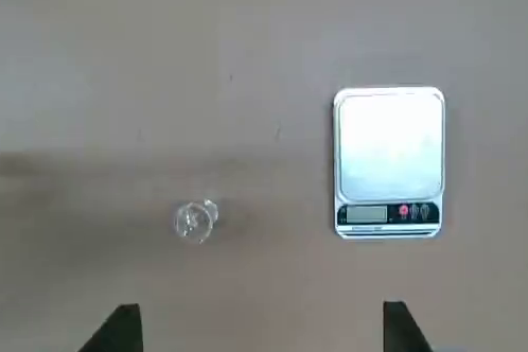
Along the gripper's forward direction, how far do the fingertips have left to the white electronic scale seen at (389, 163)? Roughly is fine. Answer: That'd be 39 cm.
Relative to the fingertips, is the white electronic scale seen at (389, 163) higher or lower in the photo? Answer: The white electronic scale seen at (389, 163) is higher in the photo.
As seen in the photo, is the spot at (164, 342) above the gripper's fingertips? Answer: No.
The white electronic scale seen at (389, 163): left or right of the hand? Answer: The answer is right.
